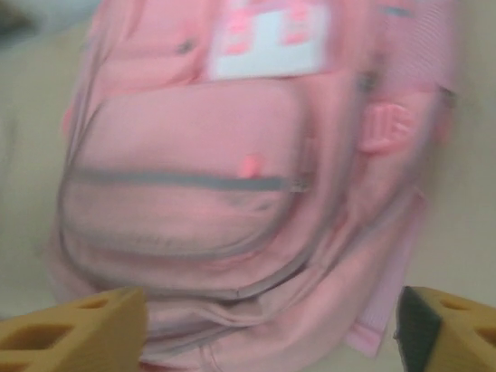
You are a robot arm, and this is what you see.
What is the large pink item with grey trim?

It appears to be a backpack.

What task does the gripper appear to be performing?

The gripper appears to be approaching a pink bag, possibly to grasp or open it.

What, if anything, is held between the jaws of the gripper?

Nothing visible

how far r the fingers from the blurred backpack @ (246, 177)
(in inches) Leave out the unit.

6.3

